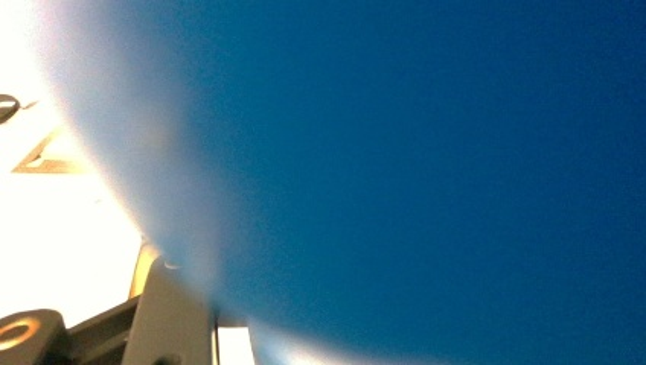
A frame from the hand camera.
### camera to point (55, 321) distance pls
(A) 4.1 cm
(B) 1.6 cm
(C) 6.5 cm
(D) 2.6 cm
(C) 6.5 cm

### Of point (15, 140) and point (89, 335), which one is farther from the camera?
(A) point (15, 140)
(B) point (89, 335)
(A) point (15, 140)

### What's the depth of point (92, 341) in this frame?
(A) 2.2 cm
(B) 3.9 cm
(C) 7.0 cm
(D) 12.4 cm
(C) 7.0 cm

### What depth would a depth sensor at the camera report for point (171, 320)?
(A) 6.3 cm
(B) 0.8 cm
(C) 1.6 cm
(D) 3.2 cm
(A) 6.3 cm

### Along the viewing direction, how far away is point (179, 314)?
(A) 12.3 cm
(B) 23.3 cm
(C) 6.5 cm
(C) 6.5 cm

### From where this photo was taken, how far away is point (52, 326)?
(A) 3.1 cm
(B) 1.5 cm
(C) 6.3 cm
(C) 6.3 cm

